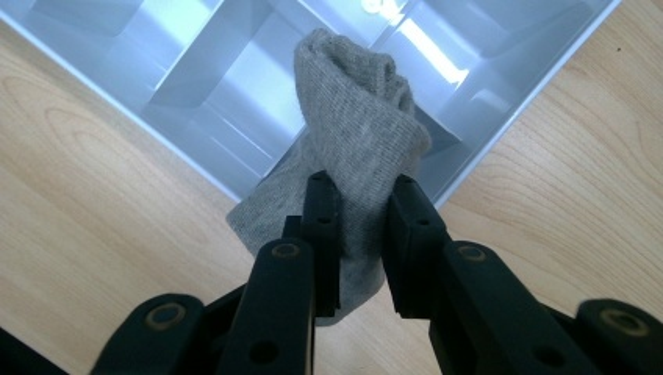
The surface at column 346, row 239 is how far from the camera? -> 93 millimetres
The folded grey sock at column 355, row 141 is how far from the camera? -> 86 millimetres
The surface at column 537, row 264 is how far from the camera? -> 219 millimetres
